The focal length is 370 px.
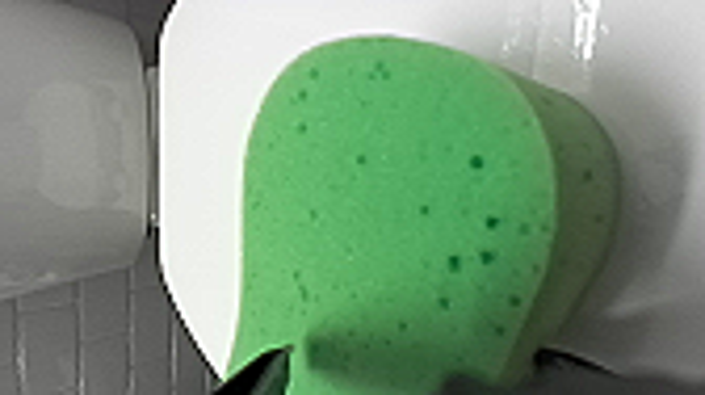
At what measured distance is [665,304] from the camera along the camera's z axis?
4.29 inches

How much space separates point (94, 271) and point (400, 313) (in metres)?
0.544

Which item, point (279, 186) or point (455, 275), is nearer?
point (455, 275)

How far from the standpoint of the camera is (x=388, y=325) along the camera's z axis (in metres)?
0.102

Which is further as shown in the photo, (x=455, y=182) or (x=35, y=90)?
(x=35, y=90)

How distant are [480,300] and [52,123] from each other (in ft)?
1.573

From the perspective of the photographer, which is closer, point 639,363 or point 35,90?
point 639,363

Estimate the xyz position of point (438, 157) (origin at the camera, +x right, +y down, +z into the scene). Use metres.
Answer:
(0.023, -0.010, 0.088)

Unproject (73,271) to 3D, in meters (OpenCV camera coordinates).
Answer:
(-0.354, 0.092, 0.479)

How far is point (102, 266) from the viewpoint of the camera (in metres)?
0.505

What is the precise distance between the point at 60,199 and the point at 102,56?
0.174 metres

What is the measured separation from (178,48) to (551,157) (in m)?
0.336

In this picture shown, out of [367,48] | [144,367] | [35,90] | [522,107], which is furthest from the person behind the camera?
[144,367]

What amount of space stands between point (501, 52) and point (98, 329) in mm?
773

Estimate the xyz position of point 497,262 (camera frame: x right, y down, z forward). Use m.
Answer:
(0.034, 0.014, 0.080)

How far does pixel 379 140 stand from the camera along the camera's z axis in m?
0.100

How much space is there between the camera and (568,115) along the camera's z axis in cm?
9.3

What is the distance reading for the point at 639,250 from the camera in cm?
11.2

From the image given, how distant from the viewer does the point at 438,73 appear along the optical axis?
0.285 ft

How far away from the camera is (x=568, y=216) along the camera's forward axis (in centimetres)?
7.9

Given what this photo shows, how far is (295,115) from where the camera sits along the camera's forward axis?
0.123m

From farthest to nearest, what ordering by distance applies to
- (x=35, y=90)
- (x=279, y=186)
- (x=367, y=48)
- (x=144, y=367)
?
(x=144, y=367)
(x=35, y=90)
(x=279, y=186)
(x=367, y=48)

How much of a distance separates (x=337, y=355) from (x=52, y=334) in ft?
2.321
